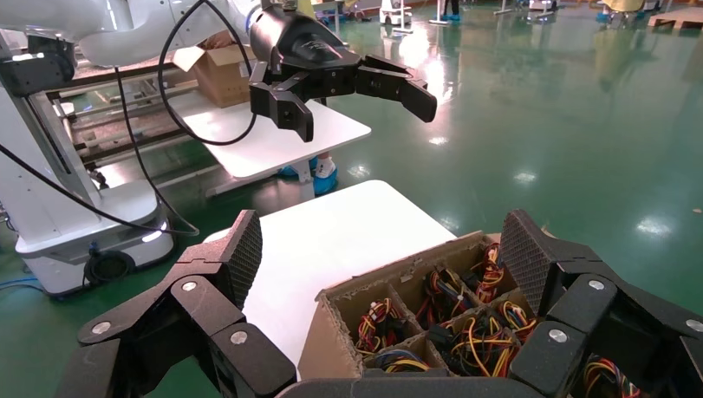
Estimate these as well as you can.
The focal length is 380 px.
How much deeper does the point at (94, 133) sit in the image than the point at (61, 149)? Answer in m. No need to be exact.
Along the optical axis, the point at (94, 133) is offset behind the point at (61, 149) by 0.6 m.
How much deeper does the point at (686, 269) sit in the image than the point at (226, 332)? Answer in m. No need to be exact.
Along the optical axis, the point at (686, 269) is offset behind the point at (226, 332) by 1.4 m.
How much deeper does the point at (627, 223) sit in the image than the point at (66, 70)? Answer in m. No need to be exact.
Along the optical axis, the point at (627, 223) is offset behind the point at (66, 70) by 0.4 m.
Estimate the distance between the camera and the point at (63, 75). Answer in m. No need to be exact.
The point at (63, 75) sits 1.3 m from the camera.
Distance from the point at (66, 70) to the point at (627, 223)? Answer in m. No need to be exact.
Going straight from the point at (627, 223) to the point at (66, 70) covers 2.4 m.
What's the spatial distance between the point at (226, 332) and the point at (61, 149)? Answer in m. No need to be exact.
distance from the point at (226, 332) to the point at (61, 149) is roughly 1.8 m
If you measured straight from the point at (686, 269) to the point at (94, 133) with a ruler, what would you get? Answer in m. No need to be exact.
The distance of the point at (686, 269) from the point at (94, 133) is about 2.9 m.
